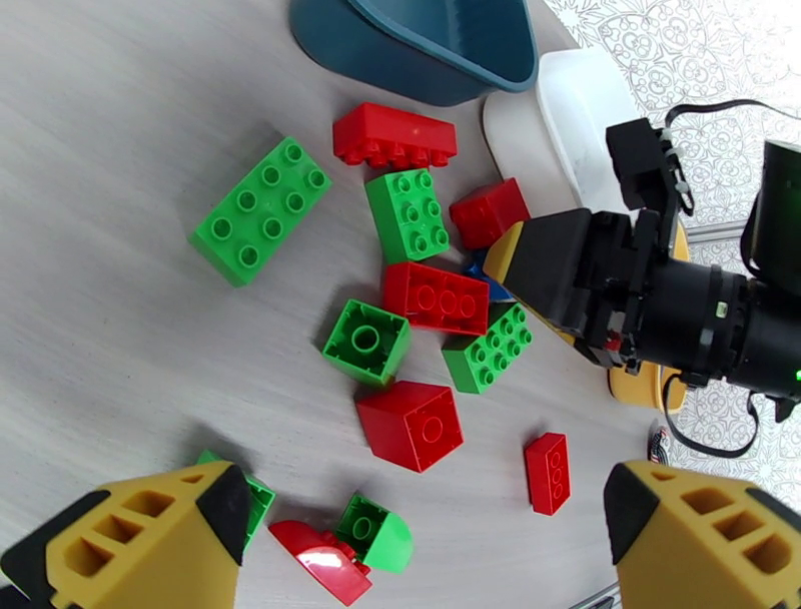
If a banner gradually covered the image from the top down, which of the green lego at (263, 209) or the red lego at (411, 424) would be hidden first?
The green lego.

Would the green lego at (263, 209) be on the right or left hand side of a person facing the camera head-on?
Right.

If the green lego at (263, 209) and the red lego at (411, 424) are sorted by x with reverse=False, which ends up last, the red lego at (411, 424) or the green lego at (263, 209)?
The red lego.

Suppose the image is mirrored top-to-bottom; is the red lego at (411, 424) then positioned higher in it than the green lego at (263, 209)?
Yes.

